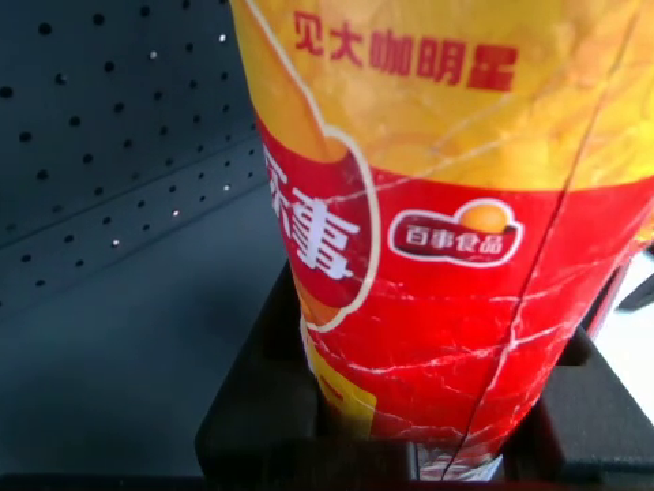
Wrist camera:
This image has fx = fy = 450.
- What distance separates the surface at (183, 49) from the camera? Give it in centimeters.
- About 27.7 centimeters from the camera.
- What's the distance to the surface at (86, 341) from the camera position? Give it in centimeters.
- Around 29.2 centimeters.
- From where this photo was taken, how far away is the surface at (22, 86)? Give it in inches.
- Estimated at 9.0 inches.
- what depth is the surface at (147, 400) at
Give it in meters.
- Close to 0.274 meters.
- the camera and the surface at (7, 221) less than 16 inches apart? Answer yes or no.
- Yes.
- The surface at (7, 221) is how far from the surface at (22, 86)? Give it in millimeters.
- approx 76 millimeters
